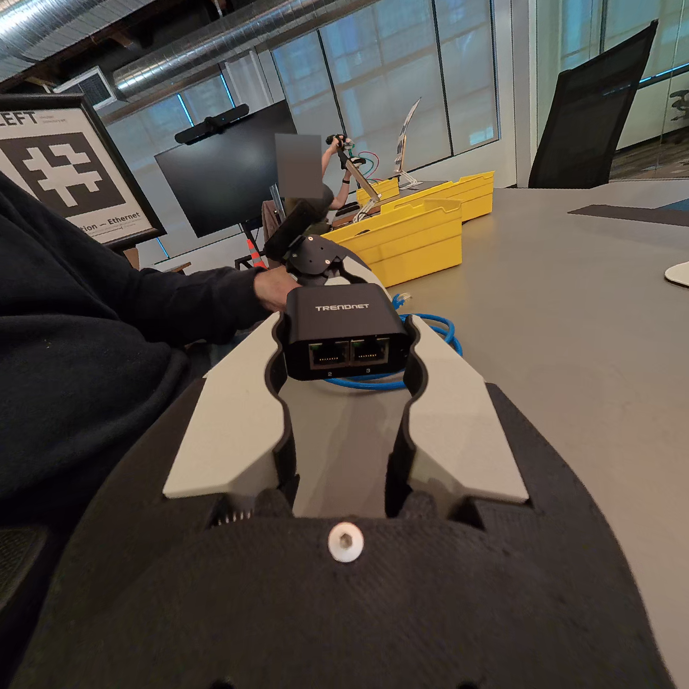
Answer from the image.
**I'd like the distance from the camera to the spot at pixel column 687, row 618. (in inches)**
It's roughly 4.2 in from the lens.

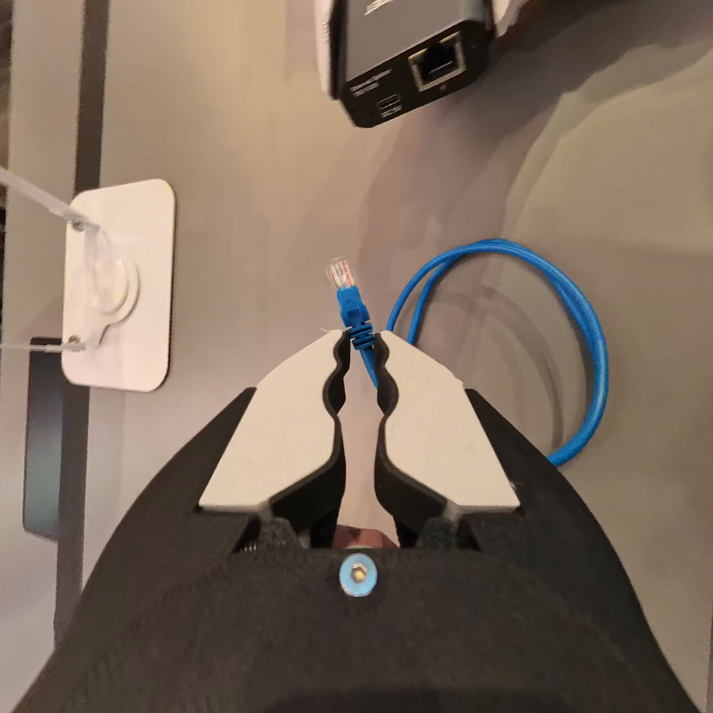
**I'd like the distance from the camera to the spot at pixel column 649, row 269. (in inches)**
It's roughly 7.8 in from the lens.

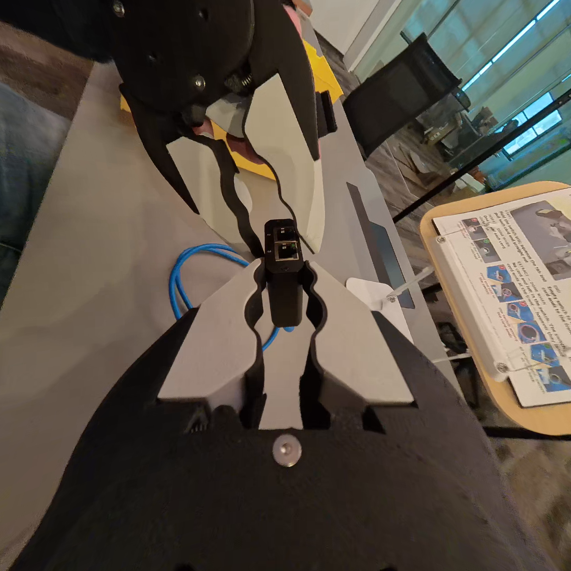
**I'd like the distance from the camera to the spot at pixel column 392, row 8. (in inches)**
It's roughly 140.4 in from the lens.

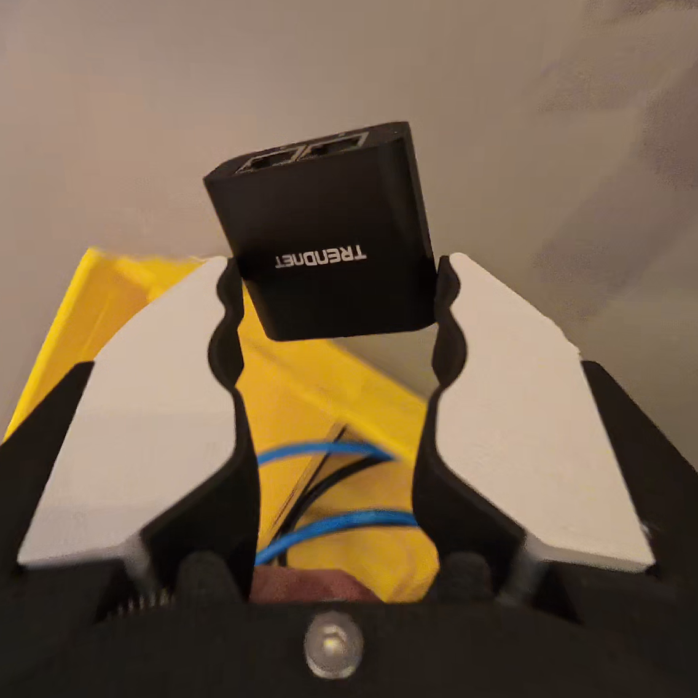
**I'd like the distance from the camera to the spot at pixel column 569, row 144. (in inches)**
It's roughly 10.4 in from the lens.

